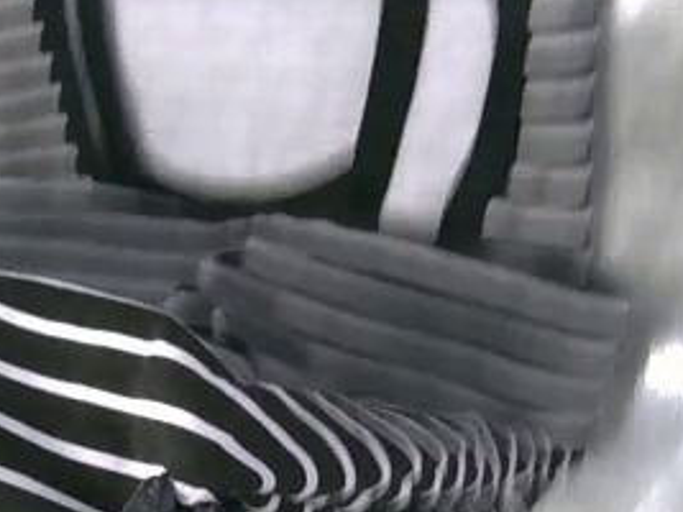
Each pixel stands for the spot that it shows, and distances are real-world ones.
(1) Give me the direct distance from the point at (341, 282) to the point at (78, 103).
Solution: About 11.1 cm.
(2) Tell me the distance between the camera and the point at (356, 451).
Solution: Close to 17.9 cm.
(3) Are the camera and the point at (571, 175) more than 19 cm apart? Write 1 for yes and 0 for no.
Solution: 1
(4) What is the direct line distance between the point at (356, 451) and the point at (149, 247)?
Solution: Around 13.9 cm, point to point.
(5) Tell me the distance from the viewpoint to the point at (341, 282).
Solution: I'd say 26.3 cm.
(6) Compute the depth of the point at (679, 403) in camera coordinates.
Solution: Roughly 23.5 cm.
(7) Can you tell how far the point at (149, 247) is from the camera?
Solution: The point at (149, 247) sits about 29.9 cm away.
